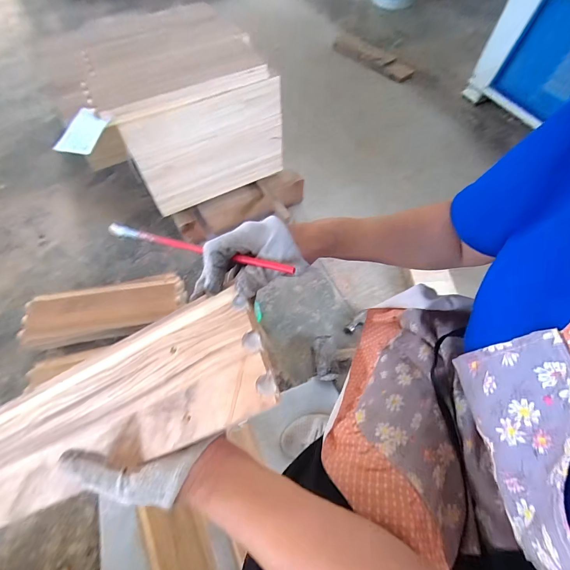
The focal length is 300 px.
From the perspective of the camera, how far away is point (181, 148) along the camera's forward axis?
74.3 centimetres

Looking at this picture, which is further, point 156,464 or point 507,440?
point 156,464

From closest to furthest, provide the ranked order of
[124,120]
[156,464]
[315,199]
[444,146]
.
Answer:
[156,464] → [124,120] → [315,199] → [444,146]

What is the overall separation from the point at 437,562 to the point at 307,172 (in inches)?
44.78

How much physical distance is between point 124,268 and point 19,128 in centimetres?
75.8

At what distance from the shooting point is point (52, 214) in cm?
102.4

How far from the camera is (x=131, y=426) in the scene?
0.279m

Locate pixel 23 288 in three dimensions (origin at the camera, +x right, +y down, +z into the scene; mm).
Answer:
(-763, 10, 880)

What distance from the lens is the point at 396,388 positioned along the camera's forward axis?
376mm

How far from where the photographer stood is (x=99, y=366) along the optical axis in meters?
0.316

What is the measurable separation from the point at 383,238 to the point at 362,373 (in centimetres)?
21.9

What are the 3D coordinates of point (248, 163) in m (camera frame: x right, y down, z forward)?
(-0.109, -0.360, 0.896)

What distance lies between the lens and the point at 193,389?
0.872 feet

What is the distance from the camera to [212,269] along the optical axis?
11.13 inches

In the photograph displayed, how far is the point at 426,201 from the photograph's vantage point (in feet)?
4.306

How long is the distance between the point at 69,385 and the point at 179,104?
1.993 ft

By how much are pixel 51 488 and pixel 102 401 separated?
9.0 centimetres

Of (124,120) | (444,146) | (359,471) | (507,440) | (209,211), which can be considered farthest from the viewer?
(444,146)

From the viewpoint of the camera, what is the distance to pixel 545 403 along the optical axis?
0.210 meters

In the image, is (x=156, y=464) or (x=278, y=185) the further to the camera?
(x=278, y=185)

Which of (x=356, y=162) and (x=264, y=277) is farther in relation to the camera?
(x=356, y=162)

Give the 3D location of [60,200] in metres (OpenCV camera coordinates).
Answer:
(-0.771, -0.290, 1.038)

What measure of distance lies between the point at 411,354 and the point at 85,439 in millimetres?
386
